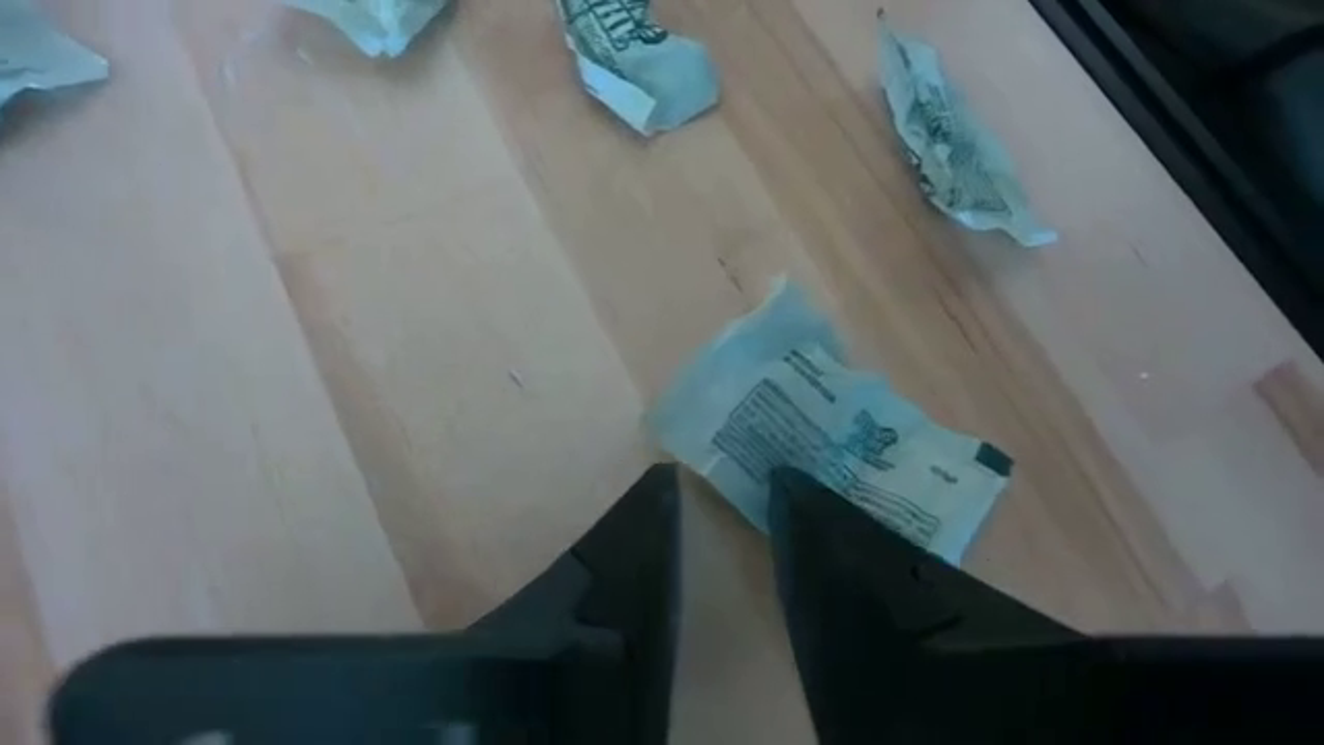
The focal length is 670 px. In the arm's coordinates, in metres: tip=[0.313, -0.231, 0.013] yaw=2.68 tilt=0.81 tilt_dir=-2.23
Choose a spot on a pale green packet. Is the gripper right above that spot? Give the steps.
Pale green packet: pixel (766, 406)
Going straight down, the gripper lands at: (729, 495)
Gap right in the picture ≈ 0.004 m
Gap up in the picture ≈ 0.013 m
Picture right, in the arm's axes = (cos(yaw), sin(yaw)) = (cos(2.68), sin(2.68)) = (-0.895, 0.445)
Picture up, in the arm's axes = (-sin(yaw), cos(yaw)) = (-0.445, -0.895)
Move = gap right × picture right + gap up × picture up = 0.004 × (-0.895, 0.445) + 0.013 × (-0.445, -0.895) = (-0.009, -0.010) m
New position = tip + move = (0.313, -0.231) + (-0.009, -0.010) = (0.304, -0.241) m
Length of the move = √((-0.009)² + (-0.010)²) = 0.013 m
Lined up (within 0.02 m)? 0.013 < 0.02, so yes
